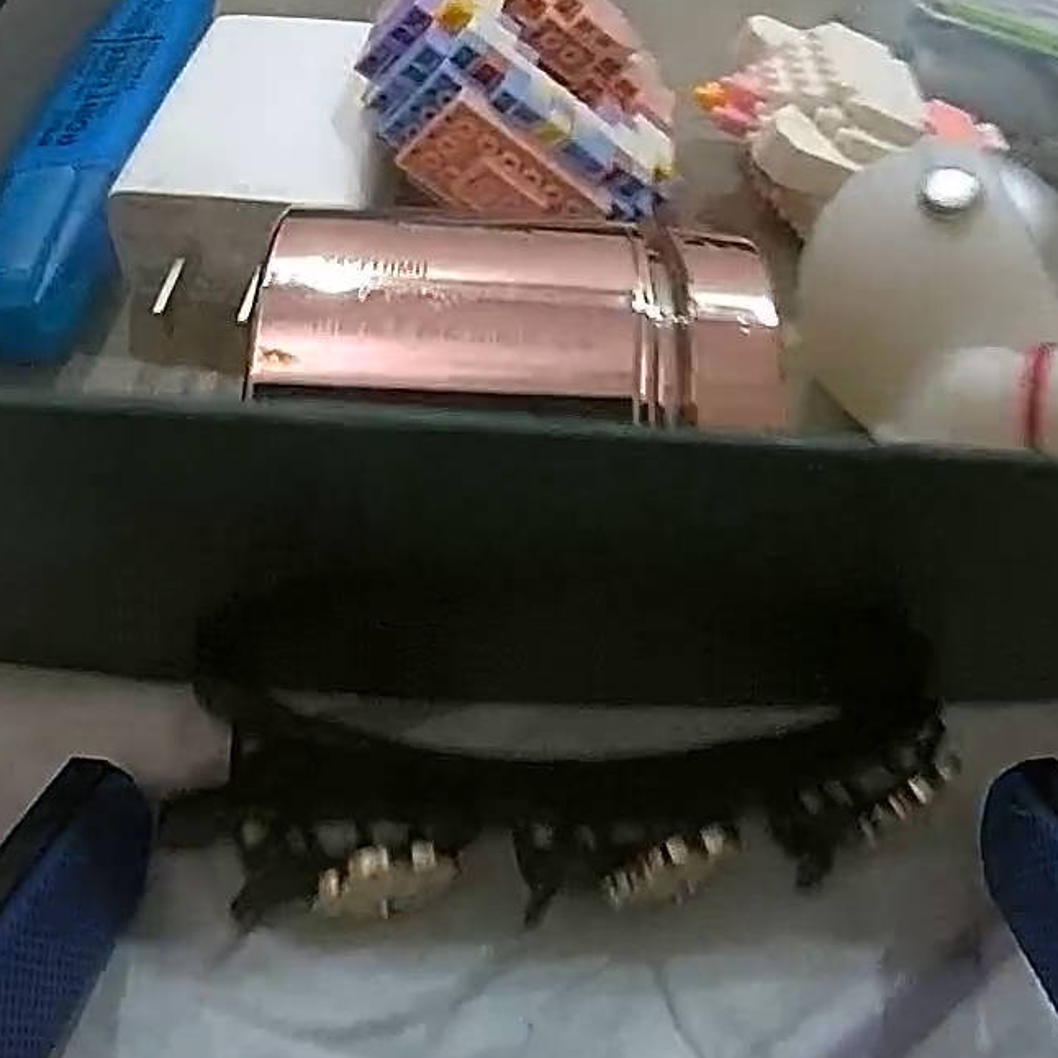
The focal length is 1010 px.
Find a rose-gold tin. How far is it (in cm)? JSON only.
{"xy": [647, 326], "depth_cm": 9.6}
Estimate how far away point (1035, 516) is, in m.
0.082
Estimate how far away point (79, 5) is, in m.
0.166
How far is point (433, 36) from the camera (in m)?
0.128
